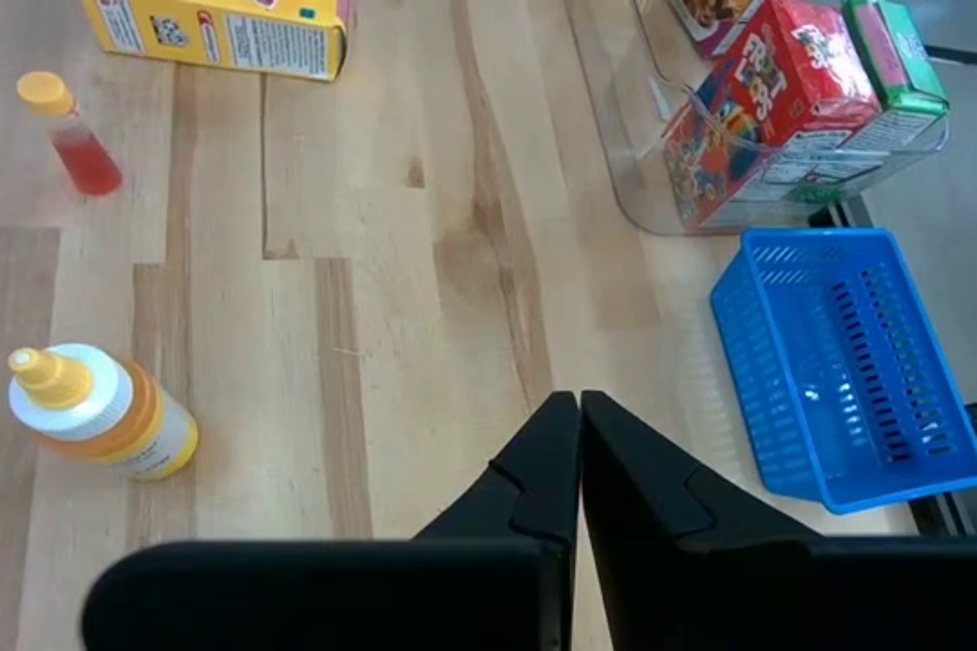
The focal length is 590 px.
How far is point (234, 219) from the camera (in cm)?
30.3
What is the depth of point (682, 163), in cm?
37.8
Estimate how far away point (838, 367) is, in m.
0.378
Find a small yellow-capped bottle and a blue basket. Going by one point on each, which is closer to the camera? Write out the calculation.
Small yellow-capped bottle: at (100, 415), depth ≈ 17.7 cm
Blue basket: at (865, 443), depth ≈ 36.2 cm
Depths: 17.7 < 36.2
Answer: small yellow-capped bottle
